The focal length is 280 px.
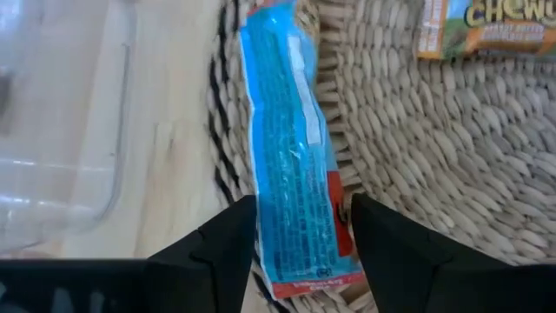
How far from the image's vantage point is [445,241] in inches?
2.67

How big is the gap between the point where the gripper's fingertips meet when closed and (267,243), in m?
0.020

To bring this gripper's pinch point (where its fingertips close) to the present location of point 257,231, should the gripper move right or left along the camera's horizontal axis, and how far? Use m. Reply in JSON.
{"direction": "left", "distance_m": 0.019}

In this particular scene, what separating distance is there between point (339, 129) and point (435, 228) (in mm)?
59

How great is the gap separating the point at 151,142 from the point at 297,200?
0.092 metres

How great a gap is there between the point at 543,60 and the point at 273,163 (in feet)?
0.408

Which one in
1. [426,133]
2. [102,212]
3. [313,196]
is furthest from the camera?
[102,212]

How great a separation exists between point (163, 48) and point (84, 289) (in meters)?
0.150

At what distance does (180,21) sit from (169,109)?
5.2cm

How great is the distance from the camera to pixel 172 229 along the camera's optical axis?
14.2 centimetres

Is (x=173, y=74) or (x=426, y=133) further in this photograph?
(x=173, y=74)

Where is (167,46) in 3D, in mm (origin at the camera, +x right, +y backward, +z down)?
(-63, -157, -63)

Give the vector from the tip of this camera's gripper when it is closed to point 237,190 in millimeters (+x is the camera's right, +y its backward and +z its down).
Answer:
(-31, -26, -4)

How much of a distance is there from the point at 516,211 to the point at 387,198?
0.170ft

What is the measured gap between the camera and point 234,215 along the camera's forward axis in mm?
86

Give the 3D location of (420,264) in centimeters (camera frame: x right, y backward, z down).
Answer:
(3.1, -6.2, 2.3)

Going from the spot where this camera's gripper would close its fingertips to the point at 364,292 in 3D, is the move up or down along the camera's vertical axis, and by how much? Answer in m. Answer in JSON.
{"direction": "down", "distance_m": 0.036}

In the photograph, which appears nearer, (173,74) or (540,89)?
(540,89)

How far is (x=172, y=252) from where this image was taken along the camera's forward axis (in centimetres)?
6.3

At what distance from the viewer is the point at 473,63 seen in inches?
4.98

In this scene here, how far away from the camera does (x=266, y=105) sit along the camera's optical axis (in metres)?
0.110

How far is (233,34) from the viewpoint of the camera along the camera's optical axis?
146 millimetres

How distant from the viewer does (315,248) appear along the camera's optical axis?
0.329 ft

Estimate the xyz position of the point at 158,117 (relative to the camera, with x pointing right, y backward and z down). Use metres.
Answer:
(-0.066, -0.151, -0.023)

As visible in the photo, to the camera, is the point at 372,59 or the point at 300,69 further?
the point at 372,59

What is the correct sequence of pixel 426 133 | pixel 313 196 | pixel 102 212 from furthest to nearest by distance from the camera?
1. pixel 102 212
2. pixel 426 133
3. pixel 313 196

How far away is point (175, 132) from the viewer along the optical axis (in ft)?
0.489
